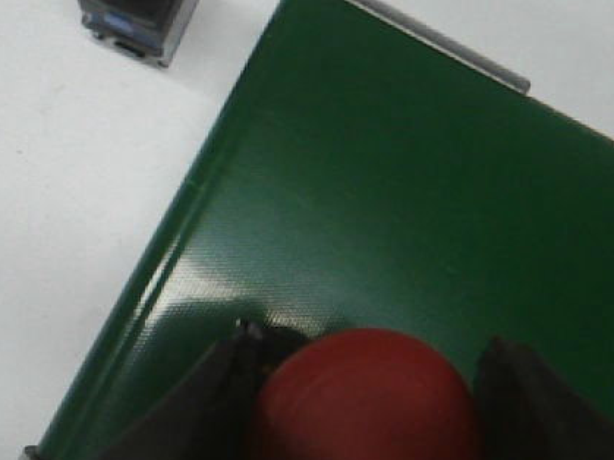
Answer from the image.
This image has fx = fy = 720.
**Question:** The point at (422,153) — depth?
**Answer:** The z-distance from the camera to the point at (422,153) is 8.2 in.

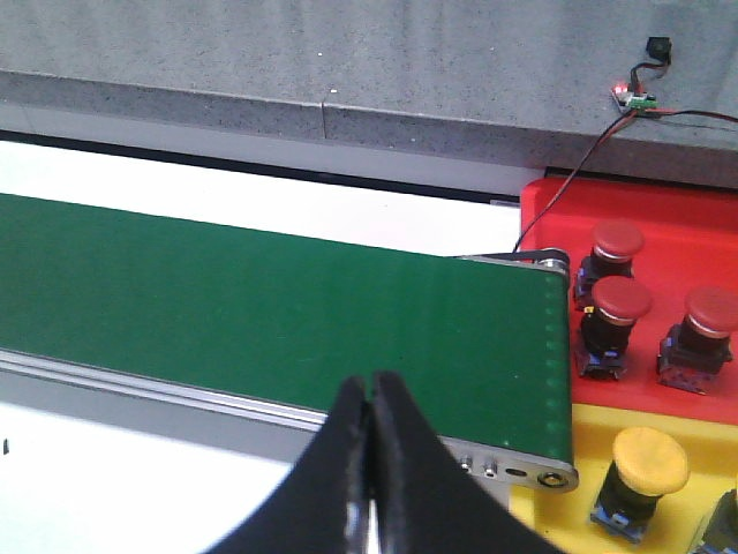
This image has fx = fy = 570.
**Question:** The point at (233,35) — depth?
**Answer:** The z-distance from the camera to the point at (233,35) is 26.2 in.

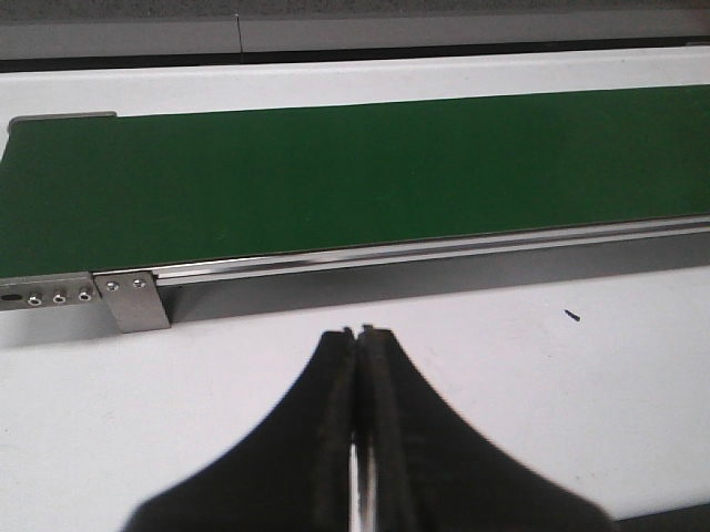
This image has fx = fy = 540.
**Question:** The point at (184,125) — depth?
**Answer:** The z-distance from the camera to the point at (184,125) is 16.7 in.

